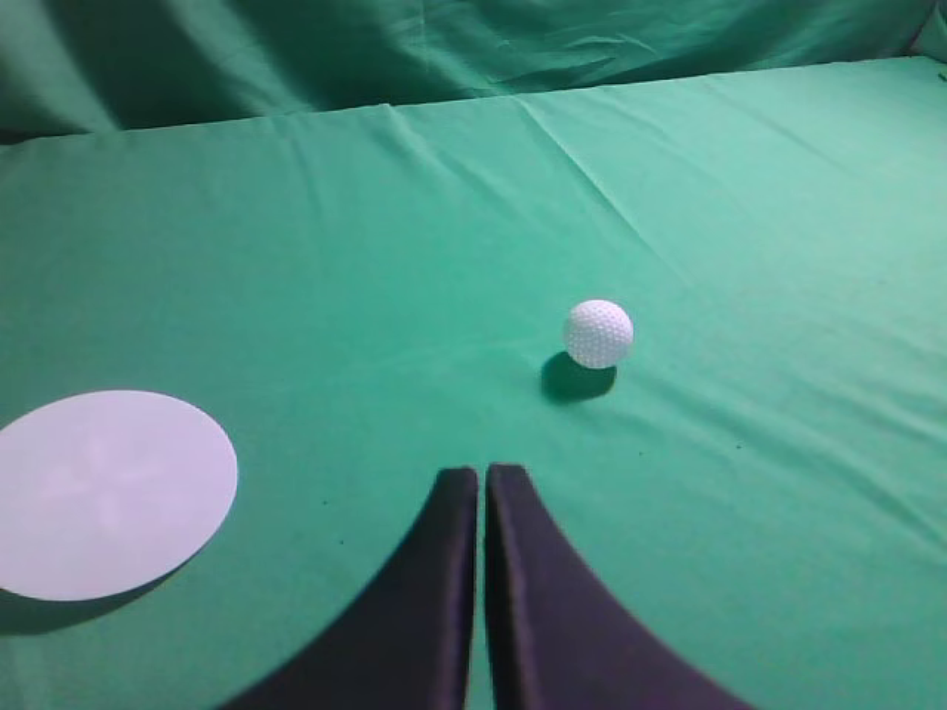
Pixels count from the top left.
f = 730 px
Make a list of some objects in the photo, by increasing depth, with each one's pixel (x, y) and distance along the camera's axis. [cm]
- white plate: [102, 494], 33.5 cm
- white golf ball: [598, 335], 39.7 cm

